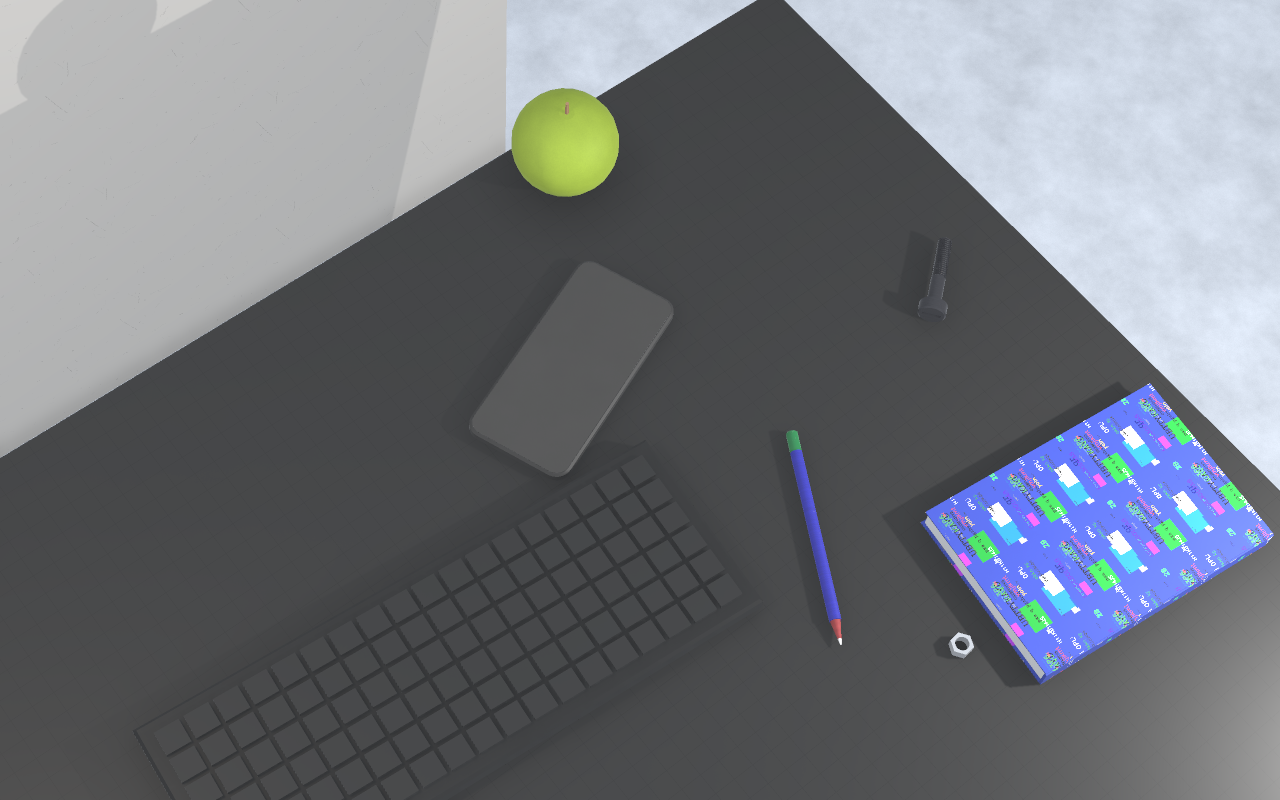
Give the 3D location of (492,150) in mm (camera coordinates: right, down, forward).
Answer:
(-155, -263, 2065)

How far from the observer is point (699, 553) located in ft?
3.96

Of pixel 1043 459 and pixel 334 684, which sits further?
pixel 1043 459

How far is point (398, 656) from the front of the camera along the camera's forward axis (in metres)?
1.16

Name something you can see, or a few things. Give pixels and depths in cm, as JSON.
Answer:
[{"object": "phone", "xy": [571, 370], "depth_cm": 126.9}, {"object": "nut", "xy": [965, 640], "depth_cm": 120.4}]

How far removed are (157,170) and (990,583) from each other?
863 mm

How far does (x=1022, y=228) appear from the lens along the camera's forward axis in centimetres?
208.2

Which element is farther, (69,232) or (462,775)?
(69,232)

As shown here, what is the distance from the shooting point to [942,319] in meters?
1.31

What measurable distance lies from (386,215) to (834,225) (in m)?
0.79

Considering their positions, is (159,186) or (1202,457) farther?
(159,186)

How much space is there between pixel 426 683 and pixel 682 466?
220 mm

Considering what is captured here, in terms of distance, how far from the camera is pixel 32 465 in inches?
48.10

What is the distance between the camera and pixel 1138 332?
79.96 inches

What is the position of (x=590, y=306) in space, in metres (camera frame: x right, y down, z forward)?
(-0.033, -0.062, 1.292)

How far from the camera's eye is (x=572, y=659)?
3.830 feet

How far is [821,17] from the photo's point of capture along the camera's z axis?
7.212 ft

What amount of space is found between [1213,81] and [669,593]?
1268 mm
